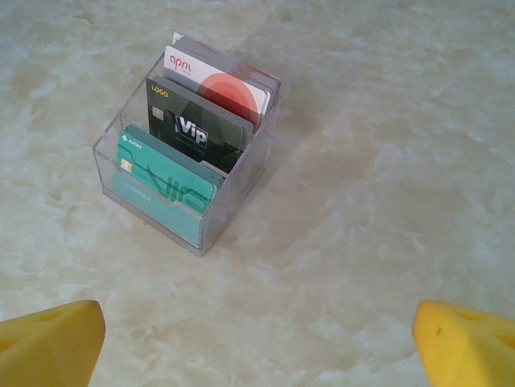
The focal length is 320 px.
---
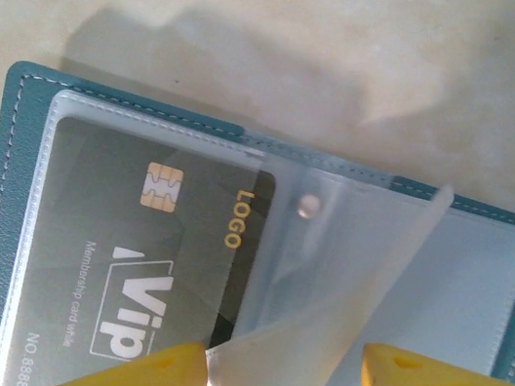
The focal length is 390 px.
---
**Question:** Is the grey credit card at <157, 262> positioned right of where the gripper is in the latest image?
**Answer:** no

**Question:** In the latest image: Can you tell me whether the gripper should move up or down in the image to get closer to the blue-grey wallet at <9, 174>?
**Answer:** up

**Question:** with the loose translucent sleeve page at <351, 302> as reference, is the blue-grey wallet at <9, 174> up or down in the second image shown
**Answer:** up

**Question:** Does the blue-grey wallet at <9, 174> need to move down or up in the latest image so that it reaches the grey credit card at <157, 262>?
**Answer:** down

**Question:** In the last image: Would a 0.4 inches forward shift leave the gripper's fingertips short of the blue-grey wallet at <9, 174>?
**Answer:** yes

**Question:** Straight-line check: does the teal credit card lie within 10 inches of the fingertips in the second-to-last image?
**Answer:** yes

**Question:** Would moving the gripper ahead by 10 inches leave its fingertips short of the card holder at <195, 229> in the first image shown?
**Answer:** no

